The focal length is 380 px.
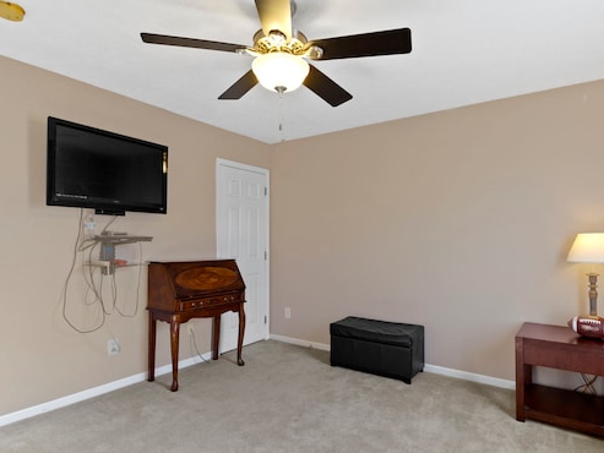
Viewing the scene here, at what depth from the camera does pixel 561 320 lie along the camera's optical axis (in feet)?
9.12

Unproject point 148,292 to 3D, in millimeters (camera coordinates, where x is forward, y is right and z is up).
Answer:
(3342, -1317, -570)

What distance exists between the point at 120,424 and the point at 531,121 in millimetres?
3720

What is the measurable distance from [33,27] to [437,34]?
2.30 meters

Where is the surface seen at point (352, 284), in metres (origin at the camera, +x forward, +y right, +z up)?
(3.94, 0.53, -0.61)

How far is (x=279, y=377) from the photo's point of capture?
3.31 meters

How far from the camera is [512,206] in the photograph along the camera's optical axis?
3023mm

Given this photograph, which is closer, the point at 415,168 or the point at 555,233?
the point at 555,233

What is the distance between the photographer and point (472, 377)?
10.4 feet

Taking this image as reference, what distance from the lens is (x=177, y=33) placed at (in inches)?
88.4

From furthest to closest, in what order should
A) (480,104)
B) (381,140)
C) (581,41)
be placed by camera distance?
1. (381,140)
2. (480,104)
3. (581,41)

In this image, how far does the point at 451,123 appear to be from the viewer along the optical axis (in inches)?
131

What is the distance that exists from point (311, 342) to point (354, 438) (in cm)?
195

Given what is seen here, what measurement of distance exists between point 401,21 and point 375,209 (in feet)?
6.50

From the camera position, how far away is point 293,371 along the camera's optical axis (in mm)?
3453

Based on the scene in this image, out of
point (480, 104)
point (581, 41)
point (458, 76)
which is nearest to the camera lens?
point (581, 41)

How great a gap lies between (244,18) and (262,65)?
1.49 feet

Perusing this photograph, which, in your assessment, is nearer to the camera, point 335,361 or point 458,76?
point 458,76

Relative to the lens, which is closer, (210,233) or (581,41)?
(581,41)

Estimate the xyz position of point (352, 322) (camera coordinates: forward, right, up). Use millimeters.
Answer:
(3599, 489, -924)

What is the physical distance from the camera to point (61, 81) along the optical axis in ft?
9.35

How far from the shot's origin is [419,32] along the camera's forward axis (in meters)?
2.16

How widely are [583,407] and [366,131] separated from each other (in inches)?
113
